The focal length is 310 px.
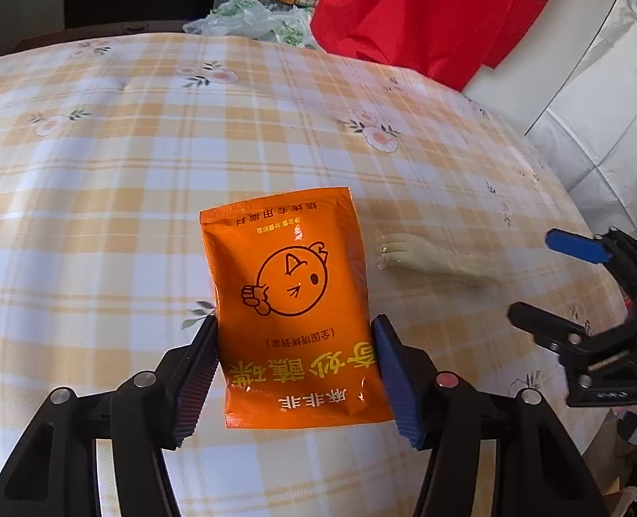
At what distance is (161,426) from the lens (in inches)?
2.44

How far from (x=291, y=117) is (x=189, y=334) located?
207 millimetres

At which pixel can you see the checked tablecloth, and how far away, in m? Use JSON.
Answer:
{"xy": [96, 207], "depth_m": 0.150}

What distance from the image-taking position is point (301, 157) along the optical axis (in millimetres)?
230

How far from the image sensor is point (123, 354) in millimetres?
120

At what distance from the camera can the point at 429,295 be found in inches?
7.99

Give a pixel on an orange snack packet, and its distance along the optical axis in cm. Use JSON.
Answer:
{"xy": [291, 302], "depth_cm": 11.3}

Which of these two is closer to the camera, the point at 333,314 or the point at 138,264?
the point at 333,314

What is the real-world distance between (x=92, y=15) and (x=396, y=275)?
6.394 ft

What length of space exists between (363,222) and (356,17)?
461 millimetres

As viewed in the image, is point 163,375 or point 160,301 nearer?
point 163,375

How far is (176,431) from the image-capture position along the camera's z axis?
0.06 metres

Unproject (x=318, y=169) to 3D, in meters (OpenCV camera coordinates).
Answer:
(0.001, -0.068, 0.229)

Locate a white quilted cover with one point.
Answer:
(621,108)

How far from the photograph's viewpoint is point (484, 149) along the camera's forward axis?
0.38 metres

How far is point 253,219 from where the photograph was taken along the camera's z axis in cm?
13.1

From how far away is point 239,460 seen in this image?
11.5 cm

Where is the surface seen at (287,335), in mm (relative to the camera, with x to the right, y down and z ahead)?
(-11, 28, 109)

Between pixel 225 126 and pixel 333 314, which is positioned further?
pixel 225 126
